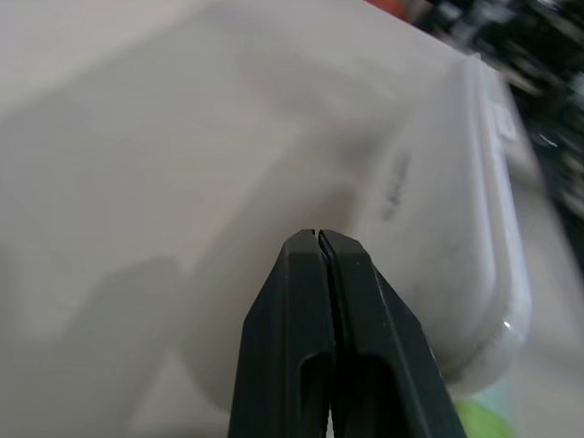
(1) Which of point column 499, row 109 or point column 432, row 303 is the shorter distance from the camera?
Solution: point column 432, row 303
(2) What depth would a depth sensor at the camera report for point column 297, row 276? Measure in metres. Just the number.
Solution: 0.069
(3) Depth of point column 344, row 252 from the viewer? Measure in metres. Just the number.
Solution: 0.078
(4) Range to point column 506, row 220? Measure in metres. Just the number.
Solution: 0.090
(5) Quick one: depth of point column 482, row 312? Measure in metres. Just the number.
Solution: 0.075
